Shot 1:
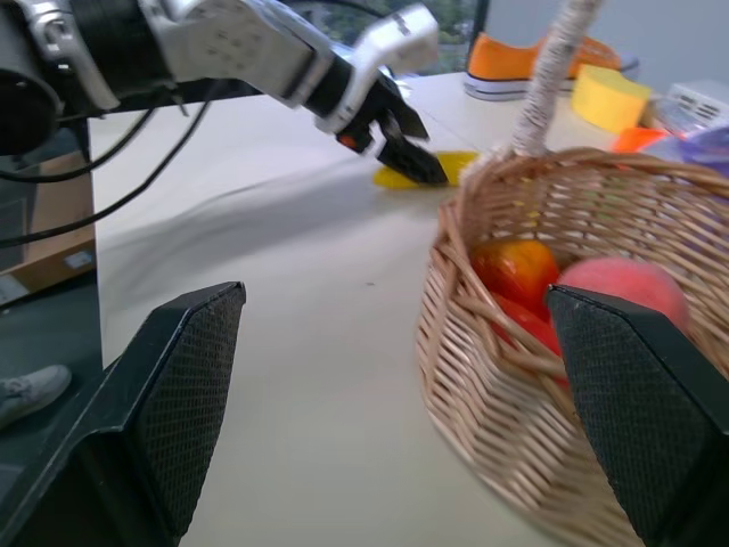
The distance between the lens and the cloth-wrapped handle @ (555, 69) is 22.5 centimetres.
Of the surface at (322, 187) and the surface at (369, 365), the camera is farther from the surface at (322, 187).
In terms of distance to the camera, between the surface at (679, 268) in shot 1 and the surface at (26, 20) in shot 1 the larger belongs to the surface at (679, 268) in shot 1.
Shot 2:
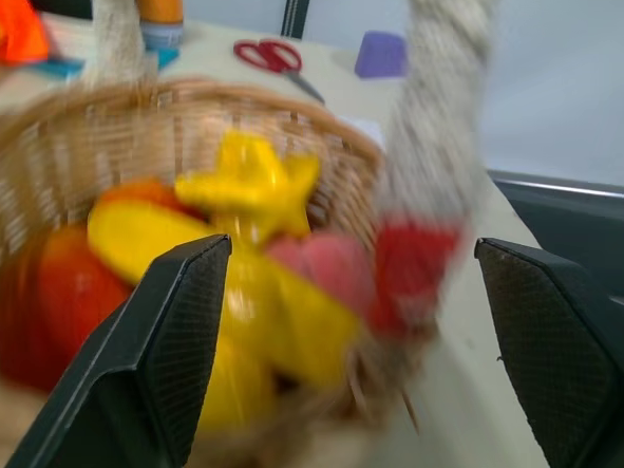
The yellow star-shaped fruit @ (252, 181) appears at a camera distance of 20.6 centimetres.
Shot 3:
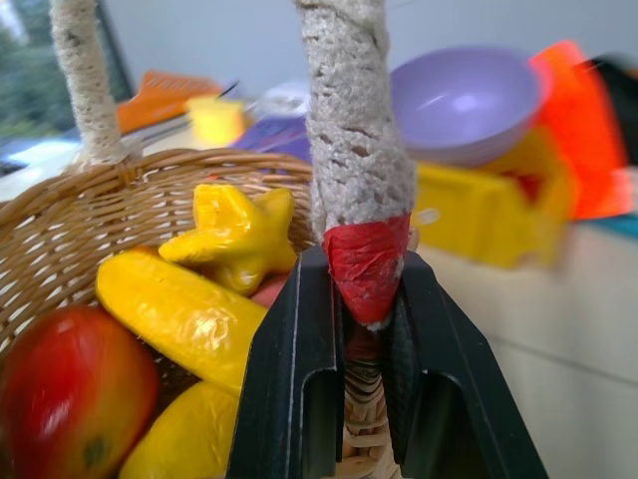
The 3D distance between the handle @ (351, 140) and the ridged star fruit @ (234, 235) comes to 12.0 centimetres.
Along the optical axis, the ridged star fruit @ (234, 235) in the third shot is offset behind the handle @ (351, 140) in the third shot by 11.2 centimetres.
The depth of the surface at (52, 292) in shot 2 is 17.0 centimetres.
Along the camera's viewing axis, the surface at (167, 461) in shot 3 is 14.4 centimetres out.
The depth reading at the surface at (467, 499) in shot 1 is 20.6 centimetres.
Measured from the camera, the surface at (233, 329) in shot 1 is 9.4 centimetres away.
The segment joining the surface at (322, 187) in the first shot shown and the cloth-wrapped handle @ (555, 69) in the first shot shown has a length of 23.1 centimetres.
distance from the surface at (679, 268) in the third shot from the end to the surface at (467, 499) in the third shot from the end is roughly 20.2 centimetres
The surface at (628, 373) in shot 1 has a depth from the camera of 7.3 centimetres.
